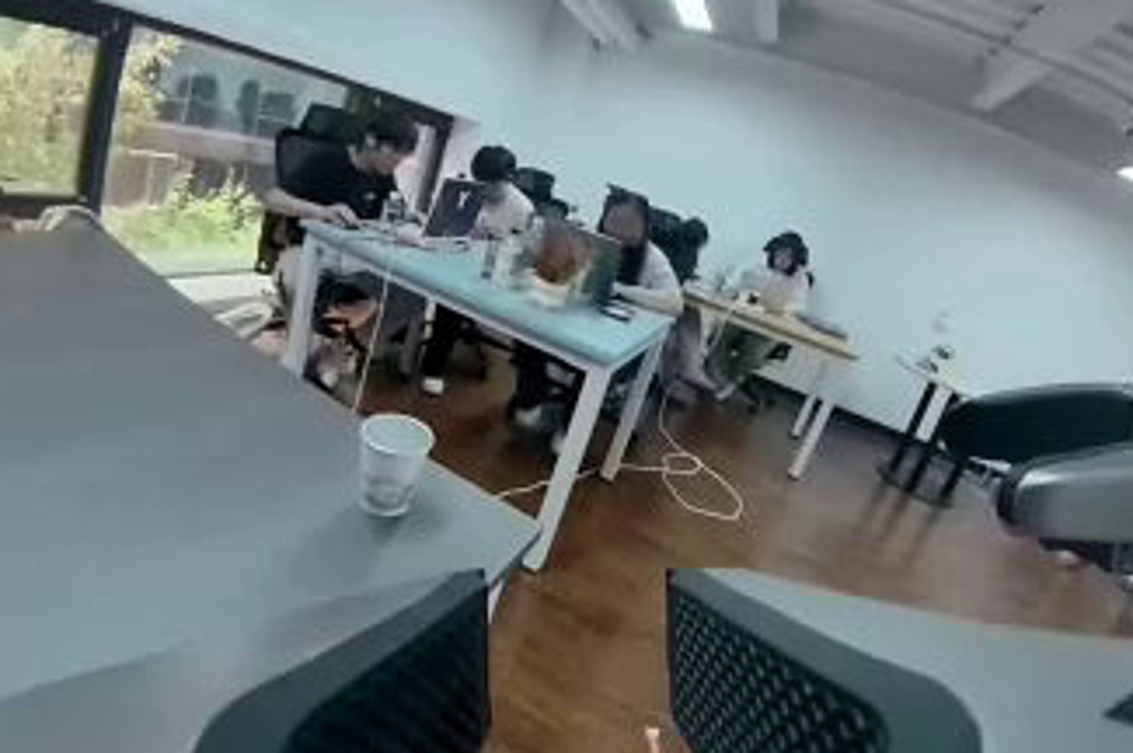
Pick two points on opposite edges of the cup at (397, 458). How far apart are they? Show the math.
Real size ≈ 10.9 cm
Opposite edges: (397, 416), (397, 517)
Apparent size = 517 − 416 = 101 px
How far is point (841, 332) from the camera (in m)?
3.227
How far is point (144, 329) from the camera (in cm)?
67.3
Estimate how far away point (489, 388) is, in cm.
272.2
